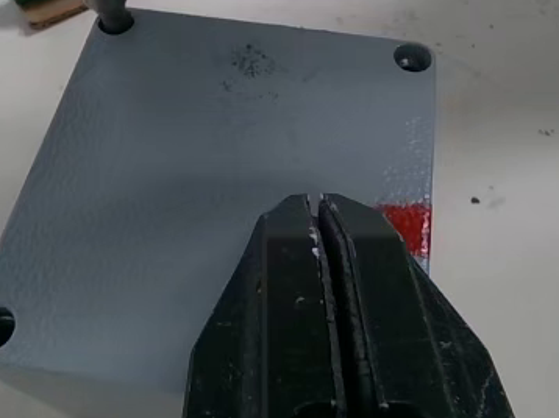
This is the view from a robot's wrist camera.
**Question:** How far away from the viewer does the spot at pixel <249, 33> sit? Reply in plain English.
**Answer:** In this image, the depth of the spot at pixel <249, 33> is roughly 12.3 centimeters.

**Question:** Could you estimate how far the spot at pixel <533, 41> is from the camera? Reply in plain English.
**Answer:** From the viewpoint of this photo, the spot at pixel <533, 41> is 20.0 centimeters away.

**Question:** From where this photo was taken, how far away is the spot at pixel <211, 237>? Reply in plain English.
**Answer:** From the lens, the spot at pixel <211, 237> is about 10.3 centimeters away.

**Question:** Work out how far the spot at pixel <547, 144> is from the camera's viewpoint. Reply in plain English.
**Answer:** The spot at pixel <547, 144> sits 18.1 centimeters from the camera.

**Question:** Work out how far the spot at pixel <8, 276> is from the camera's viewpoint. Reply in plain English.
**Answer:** The camera's distance to the spot at pixel <8, 276> comes out to 10.0 centimeters.

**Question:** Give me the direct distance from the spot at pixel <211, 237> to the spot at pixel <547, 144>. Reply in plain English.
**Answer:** The estimated distance from the spot at pixel <547, 144> to the spot at pixel <211, 237> is 12.1 centimeters.

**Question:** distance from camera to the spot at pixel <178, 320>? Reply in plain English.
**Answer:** Looking through the camera, the spot at pixel <178, 320> is about 9.6 centimeters away.

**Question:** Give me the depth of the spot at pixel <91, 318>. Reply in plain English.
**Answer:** Looking through the camera, the spot at pixel <91, 318> is about 9.6 centimeters away.

